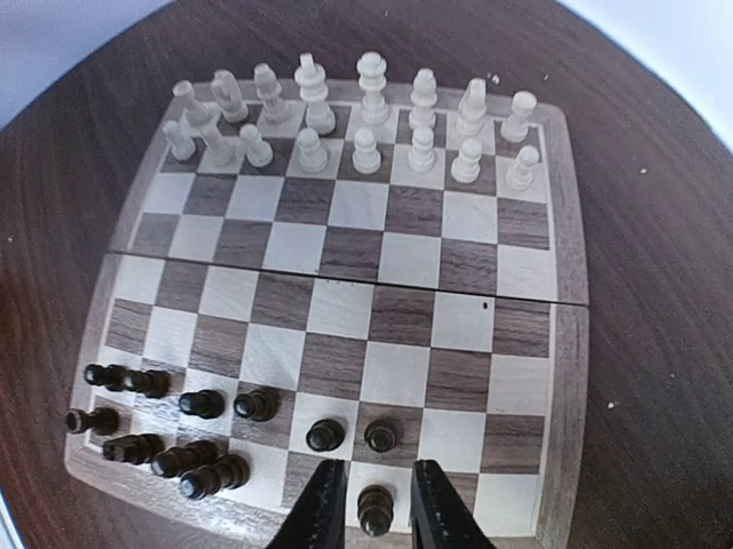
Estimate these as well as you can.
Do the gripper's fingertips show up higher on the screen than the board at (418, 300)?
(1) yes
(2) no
2
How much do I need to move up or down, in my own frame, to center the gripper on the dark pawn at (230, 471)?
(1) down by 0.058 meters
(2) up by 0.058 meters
1
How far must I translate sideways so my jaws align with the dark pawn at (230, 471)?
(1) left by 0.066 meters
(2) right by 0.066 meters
1
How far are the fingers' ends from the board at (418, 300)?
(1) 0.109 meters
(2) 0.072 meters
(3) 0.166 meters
1
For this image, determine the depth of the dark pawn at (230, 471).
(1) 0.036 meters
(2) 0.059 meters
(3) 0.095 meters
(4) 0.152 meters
4
